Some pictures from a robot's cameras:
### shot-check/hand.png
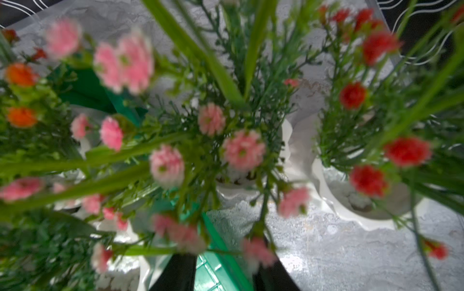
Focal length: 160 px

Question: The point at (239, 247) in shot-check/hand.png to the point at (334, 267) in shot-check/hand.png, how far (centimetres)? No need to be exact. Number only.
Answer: 11

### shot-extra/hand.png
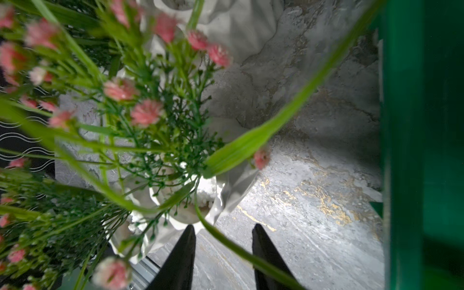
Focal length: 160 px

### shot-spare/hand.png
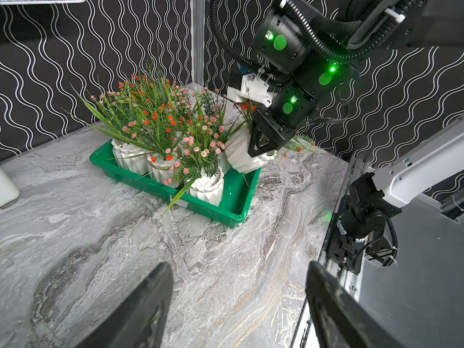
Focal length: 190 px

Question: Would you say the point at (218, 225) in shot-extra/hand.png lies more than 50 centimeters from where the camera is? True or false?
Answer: False

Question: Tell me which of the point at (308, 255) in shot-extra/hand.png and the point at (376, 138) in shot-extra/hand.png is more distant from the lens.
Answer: point at (308, 255) in shot-extra/hand.png

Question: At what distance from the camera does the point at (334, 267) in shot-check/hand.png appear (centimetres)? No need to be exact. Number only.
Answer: 18

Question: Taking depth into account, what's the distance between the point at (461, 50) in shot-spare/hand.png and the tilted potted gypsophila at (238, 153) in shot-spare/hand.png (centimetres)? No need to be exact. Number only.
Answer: 55

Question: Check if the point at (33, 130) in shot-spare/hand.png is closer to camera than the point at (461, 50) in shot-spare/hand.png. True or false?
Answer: False

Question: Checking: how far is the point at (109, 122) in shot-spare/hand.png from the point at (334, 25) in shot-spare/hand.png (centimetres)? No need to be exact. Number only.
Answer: 44

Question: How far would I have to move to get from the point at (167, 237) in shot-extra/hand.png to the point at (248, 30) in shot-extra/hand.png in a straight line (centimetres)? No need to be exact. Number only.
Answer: 21

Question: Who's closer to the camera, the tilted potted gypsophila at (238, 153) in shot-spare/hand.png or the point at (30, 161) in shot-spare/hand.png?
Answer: tilted potted gypsophila at (238, 153) in shot-spare/hand.png

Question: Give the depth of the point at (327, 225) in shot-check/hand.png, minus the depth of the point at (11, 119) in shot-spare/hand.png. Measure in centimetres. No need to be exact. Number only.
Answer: -31

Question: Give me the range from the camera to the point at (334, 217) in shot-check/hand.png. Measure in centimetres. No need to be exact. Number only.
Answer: 19

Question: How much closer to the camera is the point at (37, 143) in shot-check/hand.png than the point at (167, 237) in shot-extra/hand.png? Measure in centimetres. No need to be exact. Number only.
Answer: 10

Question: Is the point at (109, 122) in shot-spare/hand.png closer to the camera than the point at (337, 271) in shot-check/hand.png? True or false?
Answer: False

